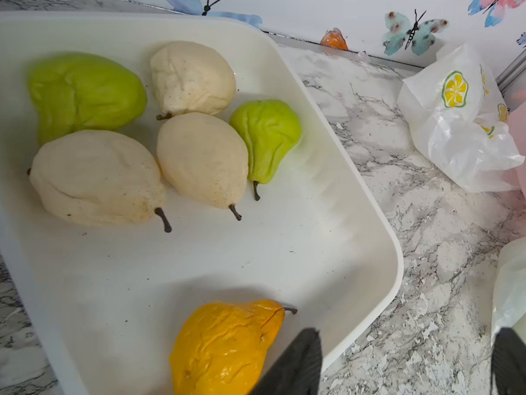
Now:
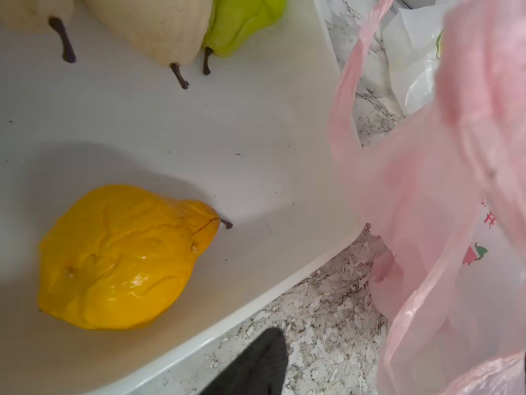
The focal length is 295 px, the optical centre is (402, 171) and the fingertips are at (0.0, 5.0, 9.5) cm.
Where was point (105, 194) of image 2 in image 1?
[199, 313]
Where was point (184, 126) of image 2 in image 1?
[247, 244]
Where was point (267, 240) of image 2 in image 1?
[327, 315]
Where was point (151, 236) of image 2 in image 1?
[229, 337]
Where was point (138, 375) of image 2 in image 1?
out of view
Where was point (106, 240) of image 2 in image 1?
[201, 347]
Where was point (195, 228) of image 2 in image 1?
[263, 321]
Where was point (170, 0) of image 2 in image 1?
[218, 166]
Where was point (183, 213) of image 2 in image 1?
[252, 312]
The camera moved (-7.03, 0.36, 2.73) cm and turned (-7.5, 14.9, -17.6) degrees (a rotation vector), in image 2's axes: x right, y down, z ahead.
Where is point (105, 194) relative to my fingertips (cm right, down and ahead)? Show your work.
Match in image 1: (199, 313)
Lens distortion: small
Corrected for the turn = (199, 313) rotated by (7.5, -14.9, 17.6) degrees = (33, 205)
Disparity in x = 33 - 105 = -72 px
Pixels from centre = 33 - 402 = -369 px
Depth = (focal length * move right - pixels from centre * move ahead) / disparity = (295 * (-7.03) - (-369) * 2.73) / (-72) = (-2073.85 - (-1007.37)) / (-72) = -1066.48 / (-72) = 14.8 cm
Right of the camera = (x - centre x) * depth / focal length = (105 - 402) * 14.8 / 295 = -14.9 cm
Down from the camera = (y - centre y) * depth / focal length = (194 - 171) * 14.8 / 295 = 1.2 cm
From the fingertips = (right, down, depth) - fingertips = (-14.9, 1.2, 14.8) - (0.0, 5.0, 9.5) = (-14.9, -3.8, 5.3) cm
Between the fingers? no
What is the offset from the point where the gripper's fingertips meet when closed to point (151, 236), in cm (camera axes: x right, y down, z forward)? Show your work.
Match in image 1: (229, 337)
Lens distortion: small
Corrected for the turn = (229, 337) rotated by (7.5, -14.9, 17.6) degrees = (72, 241)
Disparity in x = 72 - 151 = -79 px
Pixels from centre = 72 - 402 = -330 px
Depth = (focal length * move right - pixels from centre * move ahead) / disparity = (295 * (-7.03) - (-330) * 2.73) / (-79) = (-2073.85 - (-900.9)) / (-79) = -1172.95 / (-79) = 14.8 cm
Right of the camera: about -12.7 cm
Down from the camera: about 3.1 cm
From the fingertips = (right, down, depth) - fingertips = (-12.7, 3.1, 14.8) - (0.0, 5.0, 9.5) = (-12.7, -1.9, 5.3) cm
Between the fingers? no
